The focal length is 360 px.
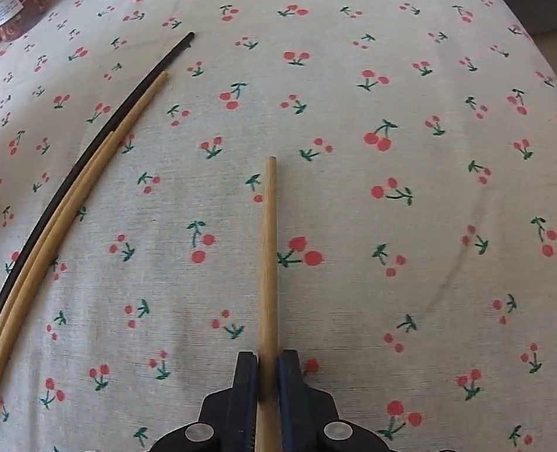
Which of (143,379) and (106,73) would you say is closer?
(143,379)

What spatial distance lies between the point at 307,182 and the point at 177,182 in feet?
0.19

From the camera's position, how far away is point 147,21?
20.8 cm

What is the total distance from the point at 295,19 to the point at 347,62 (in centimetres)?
4.9

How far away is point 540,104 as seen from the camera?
0.15 m

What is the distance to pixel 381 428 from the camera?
0.365ft

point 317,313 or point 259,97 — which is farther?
point 259,97

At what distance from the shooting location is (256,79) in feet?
0.58

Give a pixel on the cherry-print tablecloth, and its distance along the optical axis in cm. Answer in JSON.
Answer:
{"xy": [413, 92], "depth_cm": 16.2}

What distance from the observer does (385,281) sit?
0.13 meters

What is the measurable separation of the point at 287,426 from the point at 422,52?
190 mm

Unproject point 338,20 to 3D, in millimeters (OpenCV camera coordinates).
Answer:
(36, -123, 187)

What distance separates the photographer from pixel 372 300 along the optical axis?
12.9cm

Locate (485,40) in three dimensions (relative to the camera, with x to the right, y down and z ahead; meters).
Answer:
(0.125, -0.118, 0.173)

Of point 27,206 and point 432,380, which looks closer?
point 432,380

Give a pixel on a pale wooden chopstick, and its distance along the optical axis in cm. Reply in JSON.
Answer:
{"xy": [268, 269], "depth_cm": 13.6}

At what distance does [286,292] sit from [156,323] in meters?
0.05

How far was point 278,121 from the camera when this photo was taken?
0.537ft

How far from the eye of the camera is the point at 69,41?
0.22 meters
